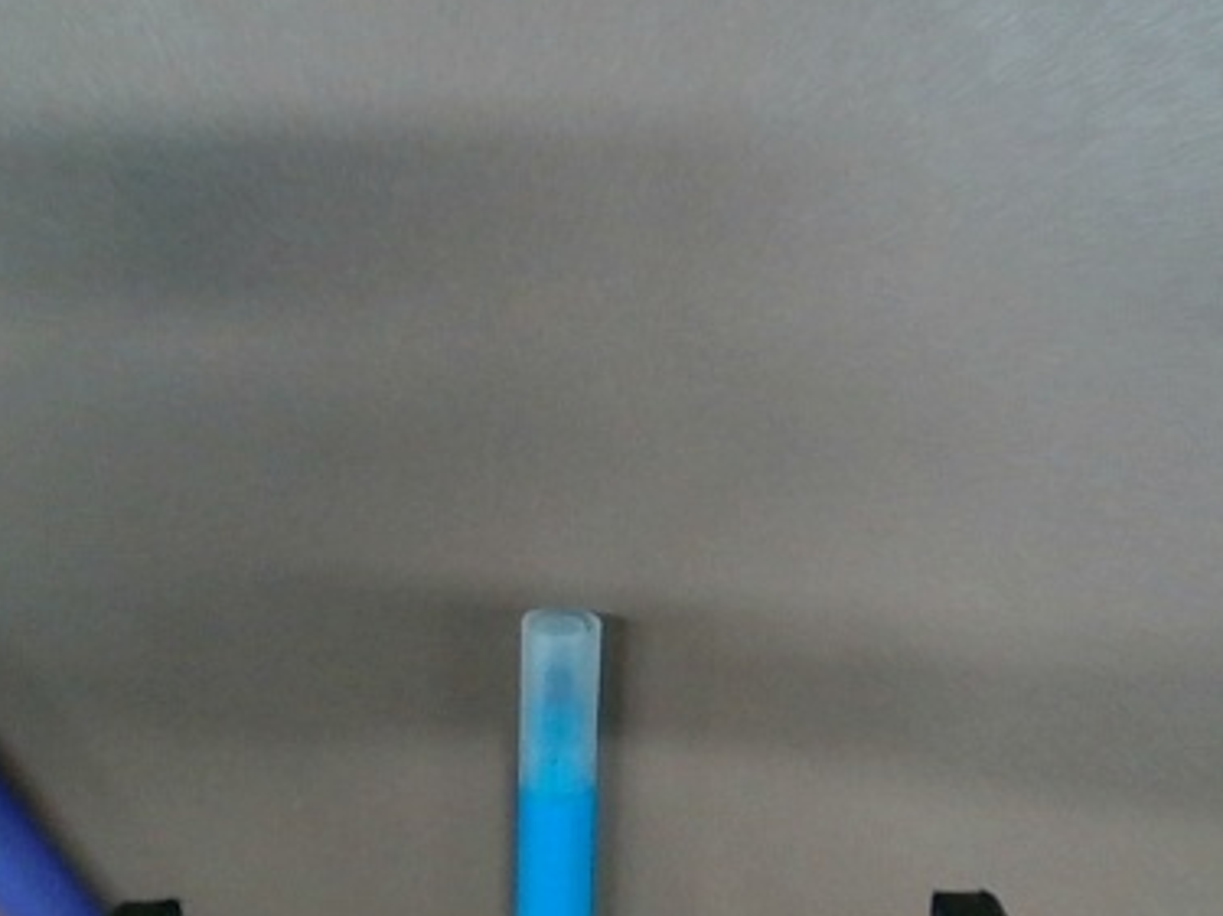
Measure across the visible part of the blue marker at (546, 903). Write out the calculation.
True span ≈ 1.6 cm
Edges: (512, 903), (594, 905)
Span in pixels = √((594 − 512)² + (905 − 903)²) = 82 px
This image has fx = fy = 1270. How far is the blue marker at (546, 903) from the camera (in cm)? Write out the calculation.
Depth = focal length × true span ÷ span in pixels = 1270 × 1.6 ÷ 82 = 24.8 cm
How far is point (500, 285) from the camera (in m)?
0.230
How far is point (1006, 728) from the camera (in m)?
0.243
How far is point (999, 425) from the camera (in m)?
0.227
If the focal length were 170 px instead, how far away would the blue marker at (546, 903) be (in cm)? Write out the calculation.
Depth = focal length × true span ÷ span in pixels = 170 × 1.6 ÷ 82 = 3.3 cm
